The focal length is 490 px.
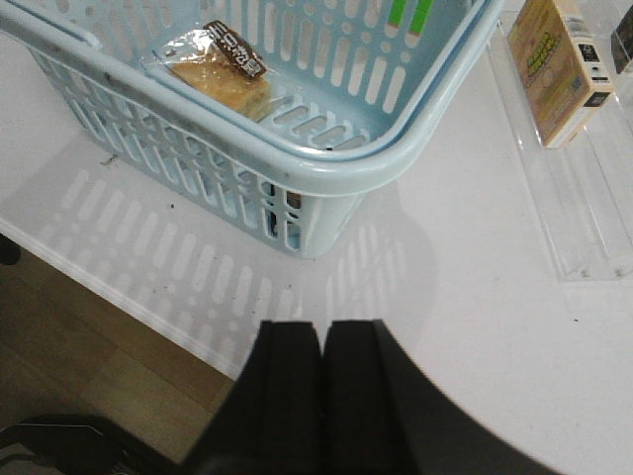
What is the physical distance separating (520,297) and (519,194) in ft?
0.346

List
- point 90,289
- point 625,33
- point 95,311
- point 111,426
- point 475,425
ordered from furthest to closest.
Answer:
point 95,311 > point 111,426 > point 625,33 > point 90,289 > point 475,425

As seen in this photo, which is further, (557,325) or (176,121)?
(557,325)

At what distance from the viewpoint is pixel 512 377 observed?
38.5 centimetres

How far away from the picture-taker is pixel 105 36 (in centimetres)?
42.8

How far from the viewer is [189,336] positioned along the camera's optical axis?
37.7 centimetres

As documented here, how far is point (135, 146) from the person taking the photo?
39.4cm

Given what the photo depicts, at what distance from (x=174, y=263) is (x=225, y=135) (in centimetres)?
19.1

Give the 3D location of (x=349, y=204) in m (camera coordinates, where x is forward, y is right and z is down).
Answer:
(0.322, 0.024, -0.014)

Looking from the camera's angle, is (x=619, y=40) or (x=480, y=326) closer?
(x=480, y=326)

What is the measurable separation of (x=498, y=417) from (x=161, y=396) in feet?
2.893

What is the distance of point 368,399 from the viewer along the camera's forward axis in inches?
3.38

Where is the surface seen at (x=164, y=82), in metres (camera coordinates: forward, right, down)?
(0.254, -0.077, -0.074)

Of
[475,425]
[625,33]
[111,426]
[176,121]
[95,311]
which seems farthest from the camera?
[95,311]

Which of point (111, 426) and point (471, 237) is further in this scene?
point (111, 426)

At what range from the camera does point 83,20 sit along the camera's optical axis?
401 mm

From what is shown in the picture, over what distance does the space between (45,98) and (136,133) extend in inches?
6.79

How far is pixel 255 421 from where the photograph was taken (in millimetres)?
79

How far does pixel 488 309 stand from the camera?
410mm

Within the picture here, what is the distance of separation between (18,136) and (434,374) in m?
0.417

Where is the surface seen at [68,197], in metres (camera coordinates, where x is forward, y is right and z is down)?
(0.422, -0.211, -0.025)

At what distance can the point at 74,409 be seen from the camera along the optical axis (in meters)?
1.049
